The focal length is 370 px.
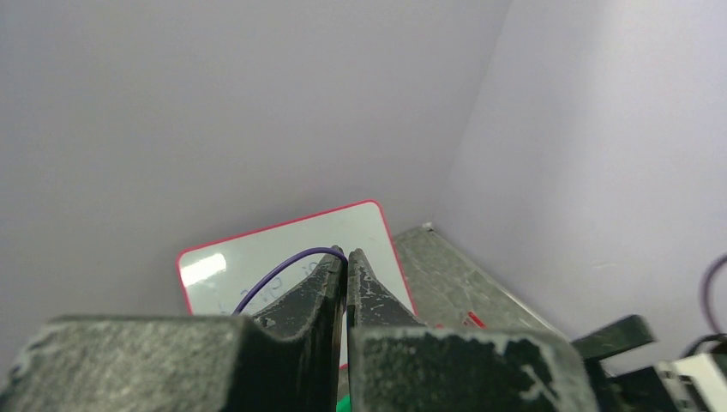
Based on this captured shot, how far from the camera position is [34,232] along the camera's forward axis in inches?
19.36

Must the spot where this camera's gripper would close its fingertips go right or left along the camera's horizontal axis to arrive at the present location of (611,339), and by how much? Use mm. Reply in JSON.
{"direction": "right", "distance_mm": 207}

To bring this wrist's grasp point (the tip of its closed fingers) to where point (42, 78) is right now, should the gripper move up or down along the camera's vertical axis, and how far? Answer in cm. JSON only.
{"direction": "up", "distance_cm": 16.3}

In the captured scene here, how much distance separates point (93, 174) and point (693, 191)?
1002 millimetres

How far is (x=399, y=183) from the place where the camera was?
0.97 metres

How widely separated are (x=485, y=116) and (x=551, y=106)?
170mm

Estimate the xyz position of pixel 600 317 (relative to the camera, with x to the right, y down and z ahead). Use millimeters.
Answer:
(568, 259, 875)

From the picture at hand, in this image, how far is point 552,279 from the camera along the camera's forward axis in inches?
37.08

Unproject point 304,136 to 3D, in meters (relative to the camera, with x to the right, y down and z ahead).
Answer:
(-0.108, -0.135, 0.692)

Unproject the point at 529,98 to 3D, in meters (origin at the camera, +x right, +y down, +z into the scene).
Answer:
(0.393, -0.259, 0.868)

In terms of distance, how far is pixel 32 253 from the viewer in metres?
0.50

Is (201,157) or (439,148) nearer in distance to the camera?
(201,157)

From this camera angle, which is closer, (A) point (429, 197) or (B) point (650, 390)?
(B) point (650, 390)

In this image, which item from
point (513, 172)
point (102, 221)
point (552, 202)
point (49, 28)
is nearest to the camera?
point (49, 28)

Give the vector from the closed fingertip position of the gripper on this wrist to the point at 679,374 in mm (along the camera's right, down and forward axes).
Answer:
(246, 108, 128)

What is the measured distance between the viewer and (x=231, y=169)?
63.0 cm

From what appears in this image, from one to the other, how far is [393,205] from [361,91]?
1.237 feet

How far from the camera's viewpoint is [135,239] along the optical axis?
59.0cm

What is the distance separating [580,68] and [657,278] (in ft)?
1.53

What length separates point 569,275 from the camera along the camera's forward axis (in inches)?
35.66

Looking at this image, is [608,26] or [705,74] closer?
[705,74]

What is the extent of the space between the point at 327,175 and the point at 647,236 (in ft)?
2.22

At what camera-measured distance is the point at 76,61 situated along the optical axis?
422mm

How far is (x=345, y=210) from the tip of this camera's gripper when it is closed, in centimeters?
63.2

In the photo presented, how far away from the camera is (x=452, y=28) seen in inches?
30.44

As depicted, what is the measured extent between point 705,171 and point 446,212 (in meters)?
0.61

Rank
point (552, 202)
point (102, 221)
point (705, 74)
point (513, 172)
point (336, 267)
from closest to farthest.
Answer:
point (336, 267), point (102, 221), point (705, 74), point (552, 202), point (513, 172)
